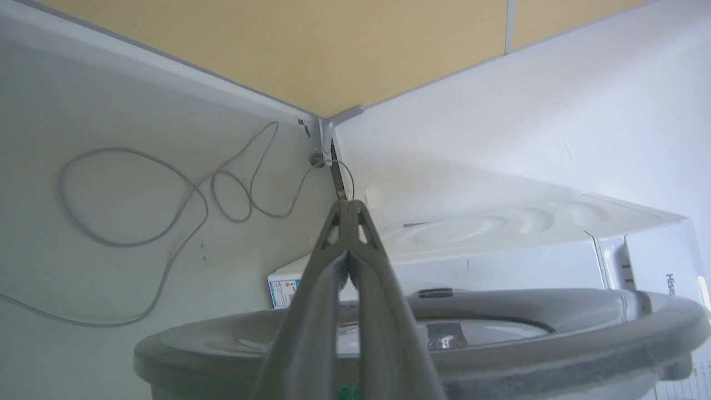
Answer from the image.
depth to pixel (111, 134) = 52.1 cm
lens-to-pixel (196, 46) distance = 55.5 cm
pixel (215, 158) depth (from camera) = 72.0 cm
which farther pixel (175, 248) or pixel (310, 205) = pixel (310, 205)
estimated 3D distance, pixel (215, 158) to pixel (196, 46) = 27.3 cm
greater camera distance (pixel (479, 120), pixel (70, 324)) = pixel (479, 120)
